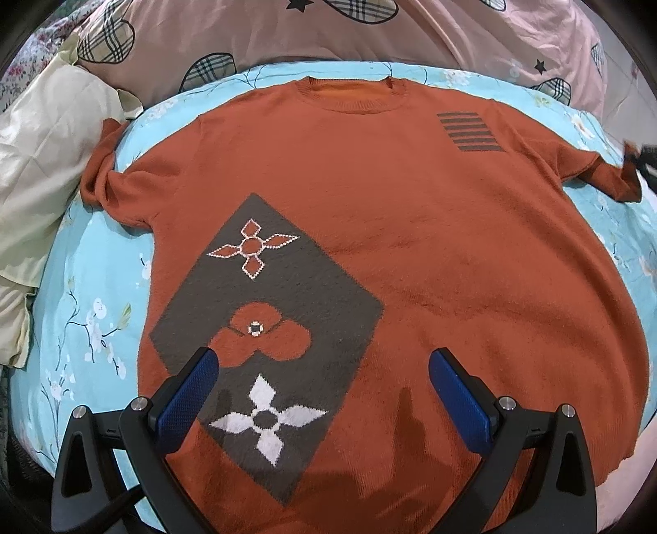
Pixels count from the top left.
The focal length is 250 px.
lens-to-spot at pixel (x=517, y=270) distance (cm) = 16.8
Euclidean distance the spot at pixel (x=362, y=206) to the spot at pixel (x=350, y=290) (cm) = 8.0
the spot at pixel (x=520, y=392) z-depth (cm) = 12.3
foreground pick, the spot at pixel (x=226, y=231) vs the spot at pixel (x=350, y=290) = spot at pixel (x=350, y=290)
the spot at pixel (x=409, y=270) range from camera (cm) = 18.1
the spot at pixel (x=386, y=256) distance from viewpoint (cm) = 18.8
